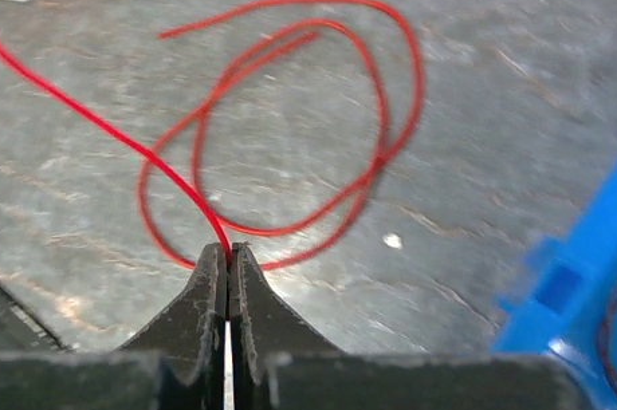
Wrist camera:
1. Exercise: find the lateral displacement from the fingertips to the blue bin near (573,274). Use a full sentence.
Measured sideways from the fingers, the position of the blue bin is 0.085 metres to the right.
